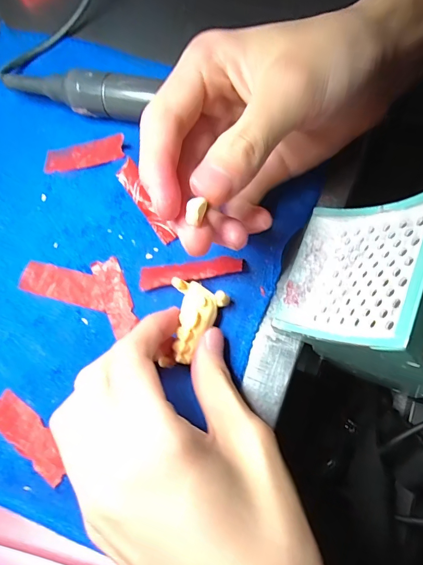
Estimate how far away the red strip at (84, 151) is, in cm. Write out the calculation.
Opposite edges: (44, 166), (123, 146)
Physical span ~ 5.3 cm
Apparent span = sqrt((123 - 44)**2 + (166 - 146)**2) = 81 px
Focal length ~ 400 px
Distance from the camera = focal length * physical span / apparent span = 400 * 5.3 / 81 = 26.2 cm
